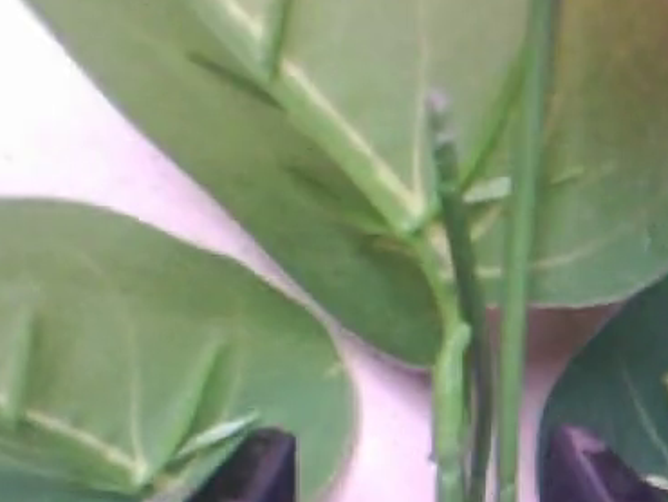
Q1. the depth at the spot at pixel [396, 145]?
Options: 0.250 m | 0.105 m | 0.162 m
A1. 0.105 m

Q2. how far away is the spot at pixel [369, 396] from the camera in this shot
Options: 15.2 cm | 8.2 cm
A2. 15.2 cm

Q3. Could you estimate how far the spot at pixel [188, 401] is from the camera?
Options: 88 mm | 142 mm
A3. 142 mm

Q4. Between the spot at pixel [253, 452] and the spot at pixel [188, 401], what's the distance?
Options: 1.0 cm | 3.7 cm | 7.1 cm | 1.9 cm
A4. 3.7 cm

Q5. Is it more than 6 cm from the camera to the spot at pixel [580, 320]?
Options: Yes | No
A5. Yes

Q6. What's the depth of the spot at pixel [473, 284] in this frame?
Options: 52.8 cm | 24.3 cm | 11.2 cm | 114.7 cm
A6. 11.2 cm

